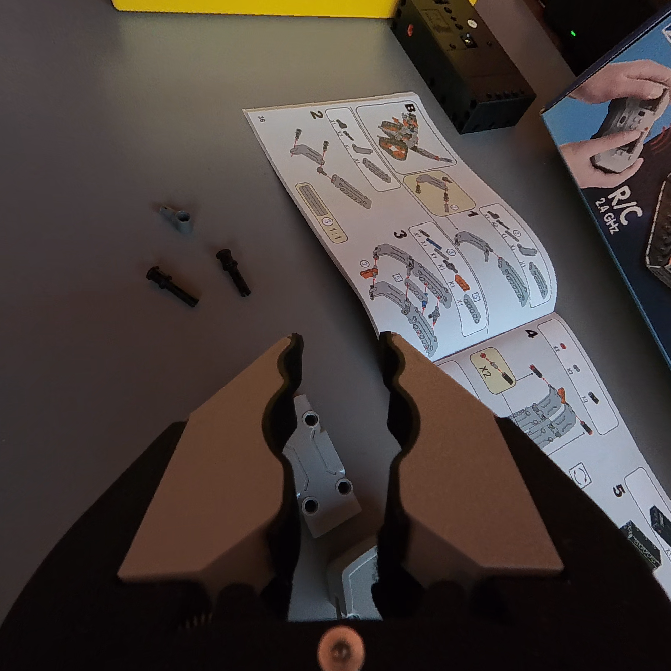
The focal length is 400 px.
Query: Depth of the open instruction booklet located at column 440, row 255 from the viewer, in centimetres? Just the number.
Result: 22
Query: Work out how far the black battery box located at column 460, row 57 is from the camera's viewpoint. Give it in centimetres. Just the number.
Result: 29
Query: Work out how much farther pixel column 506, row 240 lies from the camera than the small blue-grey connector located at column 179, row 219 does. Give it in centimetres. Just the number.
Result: 4
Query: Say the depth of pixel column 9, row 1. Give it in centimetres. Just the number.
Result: 24
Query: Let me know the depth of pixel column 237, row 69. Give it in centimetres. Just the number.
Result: 26
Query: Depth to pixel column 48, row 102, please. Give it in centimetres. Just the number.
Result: 22
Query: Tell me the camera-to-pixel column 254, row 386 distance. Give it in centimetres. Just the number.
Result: 10
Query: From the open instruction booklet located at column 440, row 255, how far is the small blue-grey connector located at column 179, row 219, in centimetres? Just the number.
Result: 13
